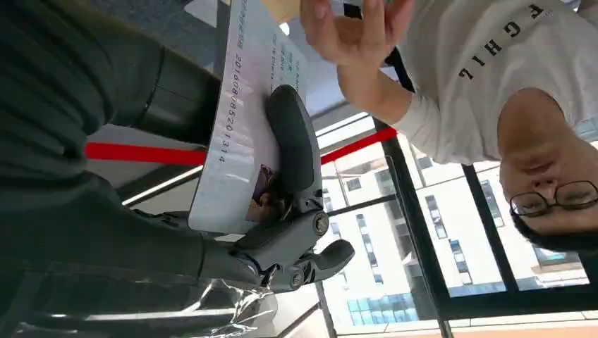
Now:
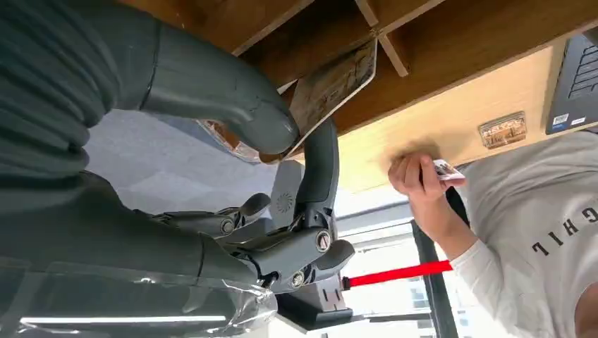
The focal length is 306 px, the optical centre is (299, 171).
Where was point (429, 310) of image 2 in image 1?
[395, 192]
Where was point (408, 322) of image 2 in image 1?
[378, 206]
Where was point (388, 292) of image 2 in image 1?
[358, 184]
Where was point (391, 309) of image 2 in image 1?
[362, 198]
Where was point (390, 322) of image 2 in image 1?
[362, 209]
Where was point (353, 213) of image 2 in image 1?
[315, 115]
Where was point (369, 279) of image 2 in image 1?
[327, 159]
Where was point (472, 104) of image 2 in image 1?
out of view
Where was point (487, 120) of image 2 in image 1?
out of view
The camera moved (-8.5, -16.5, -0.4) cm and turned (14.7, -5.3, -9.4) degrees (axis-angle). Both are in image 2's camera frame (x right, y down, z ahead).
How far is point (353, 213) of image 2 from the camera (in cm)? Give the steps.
Same point in image 1: (315, 115)
Lens distortion: small
Without the rotation = (315, 115) rotated by (-14.7, 5.3, 9.4) degrees = (346, 199)
Disparity in y = 199 - 213 = -14 px
Pixels from centre = 199 - 171 = 28 px
Depth = (focal length * move down - pixels from centre * move ahead) / disparity = (306 * (-16.5) - 28 * (-0.4)) / (-14) = (-5049 - (-11.2)) / (-14) = -5037.8 / (-14) = 359.8 cm
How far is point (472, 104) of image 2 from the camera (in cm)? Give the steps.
Same point in image 1: out of view, so can't triangulate
Depth ≈ 37.8 cm
